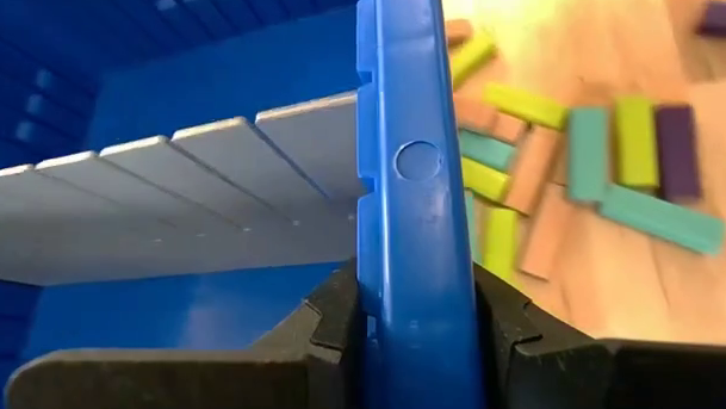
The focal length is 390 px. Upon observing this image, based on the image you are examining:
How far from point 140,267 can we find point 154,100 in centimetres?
16.1

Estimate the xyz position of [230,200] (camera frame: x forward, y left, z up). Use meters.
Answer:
(0.186, 0.063, 0.002)

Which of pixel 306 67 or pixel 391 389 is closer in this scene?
pixel 391 389

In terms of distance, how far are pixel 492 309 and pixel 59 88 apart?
412 mm

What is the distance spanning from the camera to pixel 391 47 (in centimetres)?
10.6

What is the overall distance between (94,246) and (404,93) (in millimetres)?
232

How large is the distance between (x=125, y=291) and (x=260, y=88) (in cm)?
19.0

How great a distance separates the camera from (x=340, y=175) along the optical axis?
167 mm

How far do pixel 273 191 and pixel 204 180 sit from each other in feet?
0.098

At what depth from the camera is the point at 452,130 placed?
0.094 metres

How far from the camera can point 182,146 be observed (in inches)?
5.82

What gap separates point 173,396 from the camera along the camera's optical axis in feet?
0.118

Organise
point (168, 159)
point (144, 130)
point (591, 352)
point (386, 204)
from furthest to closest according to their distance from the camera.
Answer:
point (144, 130), point (168, 159), point (386, 204), point (591, 352)

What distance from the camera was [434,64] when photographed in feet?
0.330

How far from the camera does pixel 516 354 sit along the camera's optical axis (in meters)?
0.060

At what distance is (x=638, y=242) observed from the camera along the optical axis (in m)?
0.287

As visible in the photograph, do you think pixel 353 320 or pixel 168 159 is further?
pixel 168 159

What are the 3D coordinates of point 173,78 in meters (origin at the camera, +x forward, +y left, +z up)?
(0.355, 0.174, 0.116)

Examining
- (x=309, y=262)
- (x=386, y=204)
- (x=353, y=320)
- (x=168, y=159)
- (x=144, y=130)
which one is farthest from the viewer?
(x=144, y=130)

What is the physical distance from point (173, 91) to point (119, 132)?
2.38 inches

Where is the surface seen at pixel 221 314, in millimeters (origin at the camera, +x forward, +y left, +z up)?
(267, 98, -76)

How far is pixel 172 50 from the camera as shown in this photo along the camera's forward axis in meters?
0.362

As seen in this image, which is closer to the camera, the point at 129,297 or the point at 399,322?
the point at 399,322
